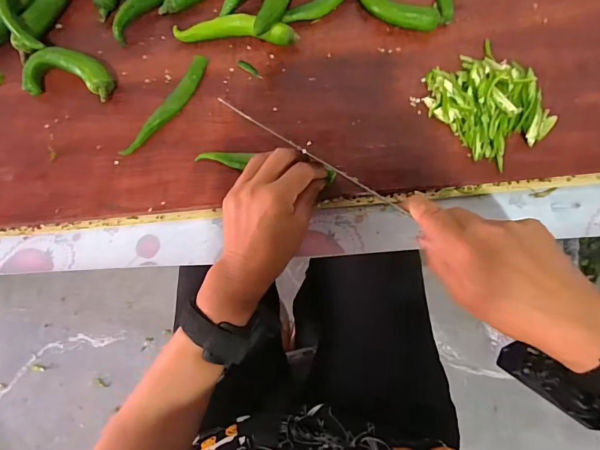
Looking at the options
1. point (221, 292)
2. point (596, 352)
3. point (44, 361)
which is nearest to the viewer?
point (596, 352)

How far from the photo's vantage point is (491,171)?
15.22 inches

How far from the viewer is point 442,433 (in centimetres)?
49.0

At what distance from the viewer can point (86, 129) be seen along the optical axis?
39.0cm

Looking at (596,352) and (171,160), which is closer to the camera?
(596,352)

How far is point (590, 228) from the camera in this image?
0.377m

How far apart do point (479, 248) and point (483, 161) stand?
5.51 inches

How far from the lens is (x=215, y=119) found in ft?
1.280

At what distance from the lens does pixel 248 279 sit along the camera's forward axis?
0.324 m

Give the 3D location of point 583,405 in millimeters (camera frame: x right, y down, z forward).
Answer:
(190, 122, 281)

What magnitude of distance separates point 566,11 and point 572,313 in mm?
330

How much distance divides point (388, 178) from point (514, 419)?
86.1 cm

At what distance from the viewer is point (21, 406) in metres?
0.960

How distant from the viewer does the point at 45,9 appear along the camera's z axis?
0.404 metres

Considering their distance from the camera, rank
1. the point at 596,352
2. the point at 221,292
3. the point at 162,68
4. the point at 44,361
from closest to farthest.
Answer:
the point at 596,352
the point at 221,292
the point at 162,68
the point at 44,361

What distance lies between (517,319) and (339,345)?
10.71 inches

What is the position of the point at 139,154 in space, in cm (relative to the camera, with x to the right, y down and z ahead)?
(-16.8, -7.3, 38.0)

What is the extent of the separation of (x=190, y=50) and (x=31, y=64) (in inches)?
6.58

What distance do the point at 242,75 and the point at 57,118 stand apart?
0.208m

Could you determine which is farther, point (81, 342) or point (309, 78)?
point (81, 342)

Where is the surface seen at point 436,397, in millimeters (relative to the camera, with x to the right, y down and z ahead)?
(168, 217, 502)

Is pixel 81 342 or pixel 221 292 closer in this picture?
pixel 221 292

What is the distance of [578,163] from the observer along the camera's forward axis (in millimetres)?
387
